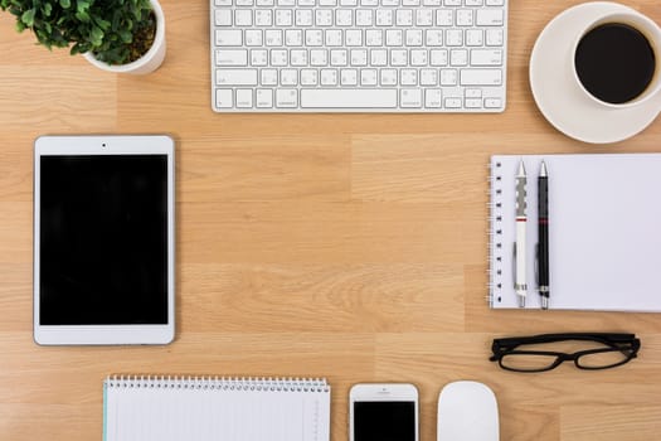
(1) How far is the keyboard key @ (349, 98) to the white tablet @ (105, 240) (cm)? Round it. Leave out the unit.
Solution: 27
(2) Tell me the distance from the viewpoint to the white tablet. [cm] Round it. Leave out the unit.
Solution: 72
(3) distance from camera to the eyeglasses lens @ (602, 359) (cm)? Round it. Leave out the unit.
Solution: 74
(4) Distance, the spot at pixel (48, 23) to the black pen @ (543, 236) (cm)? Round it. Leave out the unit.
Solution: 48
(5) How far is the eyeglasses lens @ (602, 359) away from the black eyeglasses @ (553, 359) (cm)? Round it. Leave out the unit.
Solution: 5
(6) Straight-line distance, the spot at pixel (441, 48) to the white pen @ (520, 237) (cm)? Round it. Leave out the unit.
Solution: 20
